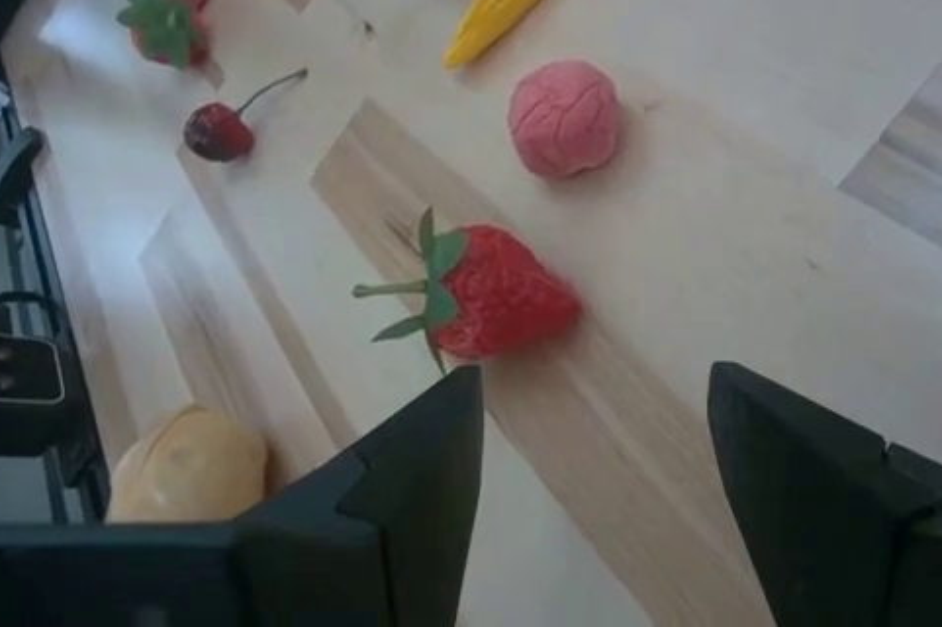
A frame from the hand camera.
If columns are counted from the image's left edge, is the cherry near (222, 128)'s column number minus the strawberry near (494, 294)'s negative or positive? negative
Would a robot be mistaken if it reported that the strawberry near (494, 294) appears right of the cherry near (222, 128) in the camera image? no
